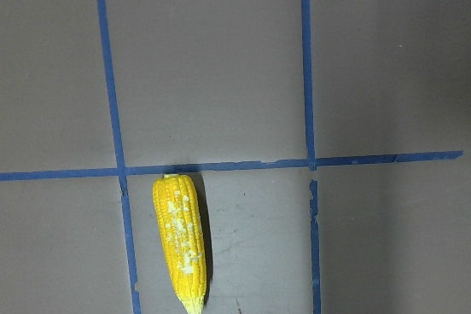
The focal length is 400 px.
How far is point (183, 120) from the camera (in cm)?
48.1
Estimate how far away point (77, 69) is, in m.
0.472
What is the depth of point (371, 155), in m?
0.482
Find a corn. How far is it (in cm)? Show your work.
Location: (175, 196)
Edge pixels: (164, 250), (203, 242)
Size in the image = √((203 − 164)² + (250 − 242)²) = 40 px
Actual size ≈ 4.6 cm
Depth = focal length × actual size / size in the image = 400 × 4.6 / 40 = 46.0 cm
